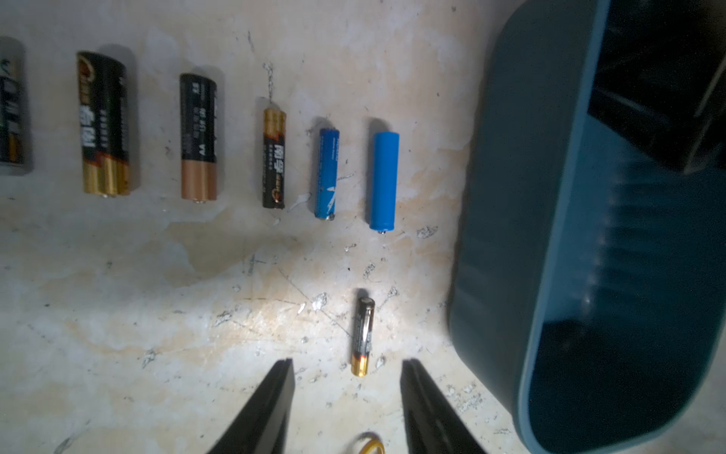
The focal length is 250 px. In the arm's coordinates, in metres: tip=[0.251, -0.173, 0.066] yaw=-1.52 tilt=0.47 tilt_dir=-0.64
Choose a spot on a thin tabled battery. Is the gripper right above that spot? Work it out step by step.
Thin tabled battery: pixel (363, 335)
Where the gripper would land: (325, 309)
Error right in the image ≈ 0.020 m
Error up in the image ≈ -0.014 m
Image right, in the arm's axes = (cos(yaw), sin(yaw)) = (cos(-1.52), sin(-1.52)) = (0.051, -0.999)
Image up, in the arm's axes = (-sin(yaw), cos(yaw)) = (0.999, 0.051)
Move = error right × image right + error up × image up = 0.020 × (0.051, -0.999) + (-0.014) × (0.999, 0.051) = (-0.013, -0.021) m
Target = tip + move = (0.251, -0.173) + (-0.013, -0.021) = (0.238, -0.194) m
Distance to move = √((-0.013)² + (-0.021)²) = 0.025 m
Lined up (within 0.02 m)? 0.025 ≥ 0.02, so no
